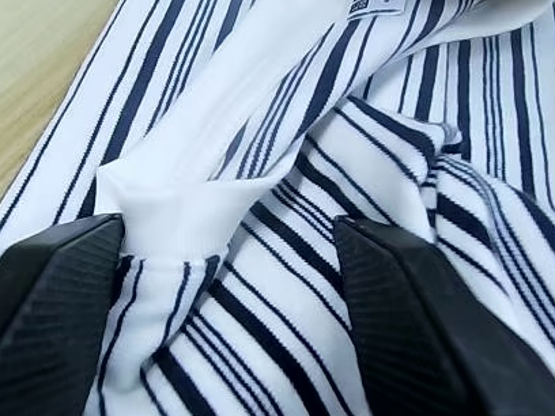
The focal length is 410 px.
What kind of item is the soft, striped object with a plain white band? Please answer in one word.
Garment

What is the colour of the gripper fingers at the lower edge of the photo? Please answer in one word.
Black

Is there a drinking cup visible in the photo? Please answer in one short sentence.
No, there is no drinking cup visible in the photo.

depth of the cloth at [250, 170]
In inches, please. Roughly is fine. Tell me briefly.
Estimated at 4 inches.

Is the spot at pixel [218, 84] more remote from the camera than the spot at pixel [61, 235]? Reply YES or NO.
YES.

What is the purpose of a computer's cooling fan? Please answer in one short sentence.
A cooling fan moves air through the computer to carry heat away from its components.

